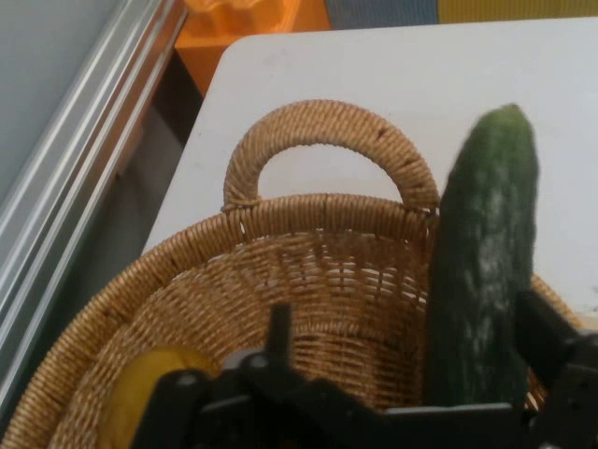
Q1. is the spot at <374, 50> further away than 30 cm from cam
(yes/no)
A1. Yes.

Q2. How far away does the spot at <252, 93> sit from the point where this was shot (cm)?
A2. Approx. 45.4 cm.

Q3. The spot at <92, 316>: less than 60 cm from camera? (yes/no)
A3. Yes.

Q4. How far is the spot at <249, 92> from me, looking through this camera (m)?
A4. Approx. 0.456 m.

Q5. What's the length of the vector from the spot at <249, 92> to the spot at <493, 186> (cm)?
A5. Approx. 32.0 cm.

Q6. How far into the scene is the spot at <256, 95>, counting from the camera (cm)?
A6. Approx. 45.1 cm.

